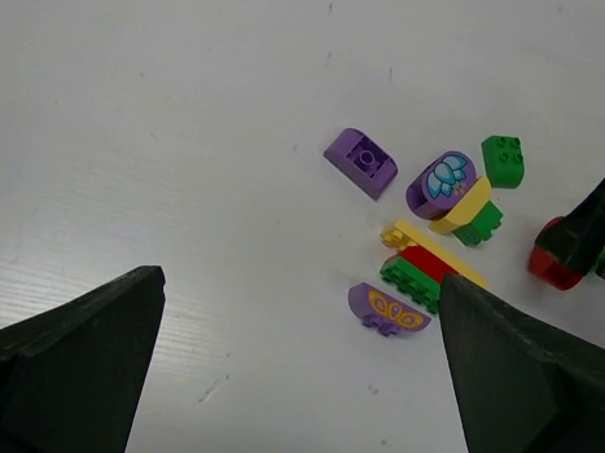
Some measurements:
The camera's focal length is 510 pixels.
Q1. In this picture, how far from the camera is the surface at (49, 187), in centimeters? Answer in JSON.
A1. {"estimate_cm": 38.0}

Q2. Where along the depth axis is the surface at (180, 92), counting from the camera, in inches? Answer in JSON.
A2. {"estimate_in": 16.9}

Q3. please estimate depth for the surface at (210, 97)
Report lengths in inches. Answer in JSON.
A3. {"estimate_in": 17.1}

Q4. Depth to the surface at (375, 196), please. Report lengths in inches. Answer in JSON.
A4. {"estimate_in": 17.5}

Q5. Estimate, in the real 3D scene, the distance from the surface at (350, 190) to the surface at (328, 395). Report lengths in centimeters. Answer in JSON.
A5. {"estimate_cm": 17.2}

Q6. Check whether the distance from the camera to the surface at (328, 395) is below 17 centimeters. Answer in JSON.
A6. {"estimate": false}

